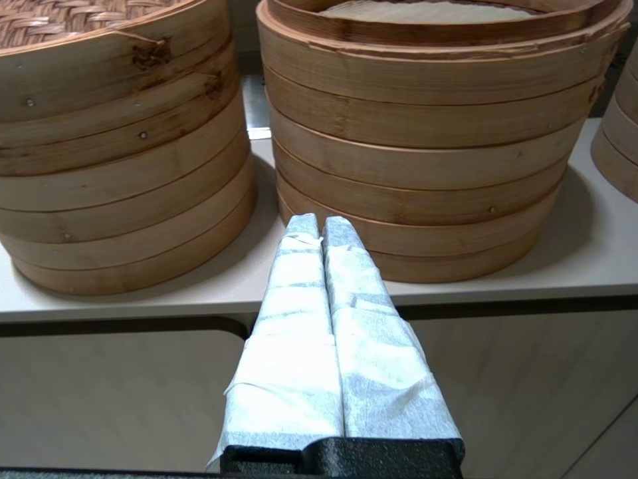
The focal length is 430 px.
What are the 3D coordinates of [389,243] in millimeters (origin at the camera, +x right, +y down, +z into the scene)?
(52, 3, 335)

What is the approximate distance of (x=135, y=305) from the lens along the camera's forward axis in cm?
33.9

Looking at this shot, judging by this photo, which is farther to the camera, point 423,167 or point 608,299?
point 608,299

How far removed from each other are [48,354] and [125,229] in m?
0.159

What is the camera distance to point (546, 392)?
45.9 centimetres

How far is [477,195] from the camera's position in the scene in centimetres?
30.9

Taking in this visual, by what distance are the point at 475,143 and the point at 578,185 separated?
0.755ft

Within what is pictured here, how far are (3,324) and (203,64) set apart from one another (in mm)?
286

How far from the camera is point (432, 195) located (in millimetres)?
306

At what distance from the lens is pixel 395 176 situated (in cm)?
30.1

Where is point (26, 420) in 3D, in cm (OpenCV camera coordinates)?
(-32.1, 20.0, 44.5)

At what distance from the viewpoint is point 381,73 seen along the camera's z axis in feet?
0.855

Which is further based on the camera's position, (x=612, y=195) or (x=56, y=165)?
(x=612, y=195)

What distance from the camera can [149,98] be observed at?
10.82 inches

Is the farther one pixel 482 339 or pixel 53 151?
pixel 482 339

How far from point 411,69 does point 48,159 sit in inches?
9.23

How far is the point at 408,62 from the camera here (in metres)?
0.253

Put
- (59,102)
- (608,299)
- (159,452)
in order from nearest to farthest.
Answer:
(59,102)
(608,299)
(159,452)

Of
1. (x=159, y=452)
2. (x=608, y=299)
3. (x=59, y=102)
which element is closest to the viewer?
(x=59, y=102)

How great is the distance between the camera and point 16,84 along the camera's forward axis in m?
0.231

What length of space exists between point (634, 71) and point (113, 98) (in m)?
0.457

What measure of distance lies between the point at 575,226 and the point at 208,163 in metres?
0.327

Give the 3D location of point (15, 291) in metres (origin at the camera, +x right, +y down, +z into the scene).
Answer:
(-0.263, 0.045, 0.351)
